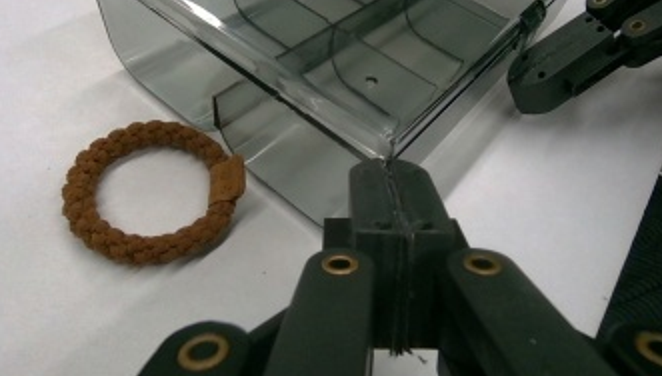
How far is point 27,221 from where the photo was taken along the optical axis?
0.434 feet

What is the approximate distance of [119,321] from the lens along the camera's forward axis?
0.120 meters

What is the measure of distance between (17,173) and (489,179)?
16.6cm

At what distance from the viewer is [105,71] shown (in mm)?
173

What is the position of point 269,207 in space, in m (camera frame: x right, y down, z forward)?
(-0.021, 0.006, 0.148)

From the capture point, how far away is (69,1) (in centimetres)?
19.5

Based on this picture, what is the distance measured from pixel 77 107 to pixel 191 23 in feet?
0.219

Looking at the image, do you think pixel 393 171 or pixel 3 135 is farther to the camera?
pixel 3 135

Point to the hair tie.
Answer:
(151, 193)

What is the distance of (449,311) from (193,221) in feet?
0.305

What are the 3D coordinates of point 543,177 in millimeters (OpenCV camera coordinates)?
(86, -5, 175)

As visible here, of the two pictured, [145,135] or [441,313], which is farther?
[145,135]

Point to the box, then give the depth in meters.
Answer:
(317, 41), 0.167 meters

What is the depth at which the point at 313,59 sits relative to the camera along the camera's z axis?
0.561 ft

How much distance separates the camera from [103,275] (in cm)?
12.6

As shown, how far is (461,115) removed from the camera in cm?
15.1

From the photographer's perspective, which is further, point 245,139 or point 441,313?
point 245,139

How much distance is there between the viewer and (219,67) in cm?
12.4

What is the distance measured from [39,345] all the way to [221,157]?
7.2 centimetres
